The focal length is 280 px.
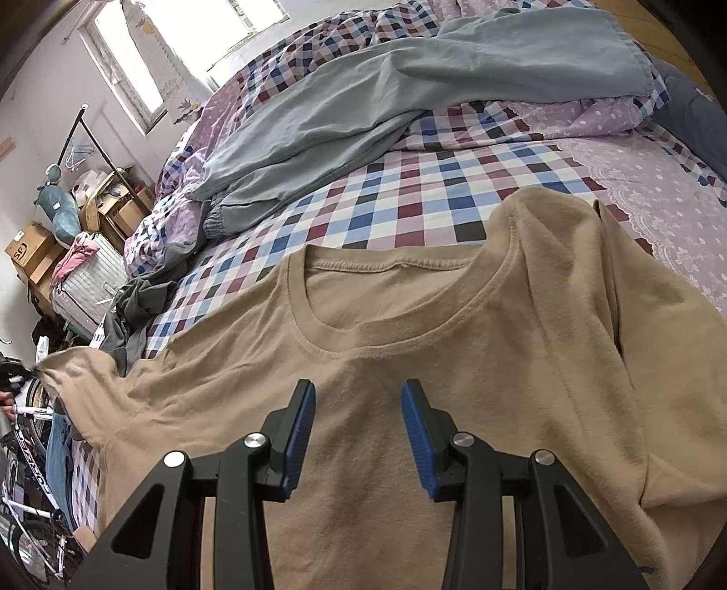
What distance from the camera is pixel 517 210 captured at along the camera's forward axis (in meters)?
0.141

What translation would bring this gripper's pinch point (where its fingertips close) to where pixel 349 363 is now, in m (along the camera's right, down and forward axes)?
(-0.006, -0.011, 0.016)

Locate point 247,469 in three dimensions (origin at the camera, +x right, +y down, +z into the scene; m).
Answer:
(-0.030, 0.042, 0.063)

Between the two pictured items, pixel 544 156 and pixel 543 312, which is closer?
pixel 543 312

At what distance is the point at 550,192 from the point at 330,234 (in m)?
0.207

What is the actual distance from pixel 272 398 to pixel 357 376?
0.069 m

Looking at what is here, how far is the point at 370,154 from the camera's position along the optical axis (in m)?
0.366

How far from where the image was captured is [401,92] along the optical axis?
0.344 m

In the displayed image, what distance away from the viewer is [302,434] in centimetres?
8.9

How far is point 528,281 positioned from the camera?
0.132 meters

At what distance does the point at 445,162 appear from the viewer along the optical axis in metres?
0.304

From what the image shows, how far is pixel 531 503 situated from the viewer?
0.170 ft

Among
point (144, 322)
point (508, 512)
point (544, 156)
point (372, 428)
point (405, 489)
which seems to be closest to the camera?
point (508, 512)

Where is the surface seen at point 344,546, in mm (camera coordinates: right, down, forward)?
(-7, 106, 95)

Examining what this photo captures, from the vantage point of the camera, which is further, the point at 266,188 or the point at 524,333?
the point at 266,188

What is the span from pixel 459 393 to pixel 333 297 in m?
0.116

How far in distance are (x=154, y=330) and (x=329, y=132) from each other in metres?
0.431

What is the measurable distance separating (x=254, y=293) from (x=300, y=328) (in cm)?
7.6

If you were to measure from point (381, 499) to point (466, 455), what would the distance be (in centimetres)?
6.3

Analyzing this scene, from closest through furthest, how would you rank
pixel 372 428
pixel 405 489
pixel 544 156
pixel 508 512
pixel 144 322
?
pixel 508 512, pixel 405 489, pixel 372 428, pixel 544 156, pixel 144 322

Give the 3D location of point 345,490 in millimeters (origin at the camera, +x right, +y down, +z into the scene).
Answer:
(-7, 85, 116)

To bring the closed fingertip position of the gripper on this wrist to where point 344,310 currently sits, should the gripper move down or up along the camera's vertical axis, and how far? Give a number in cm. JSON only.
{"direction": "up", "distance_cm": 4.0}

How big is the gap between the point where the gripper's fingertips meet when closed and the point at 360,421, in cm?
1.7

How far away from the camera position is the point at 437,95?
1.097 ft

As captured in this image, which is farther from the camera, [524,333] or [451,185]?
[451,185]

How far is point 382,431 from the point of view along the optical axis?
5.10 inches

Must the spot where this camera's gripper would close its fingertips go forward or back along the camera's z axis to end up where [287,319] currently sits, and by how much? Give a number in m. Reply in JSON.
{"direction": "forward", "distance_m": 0.084}
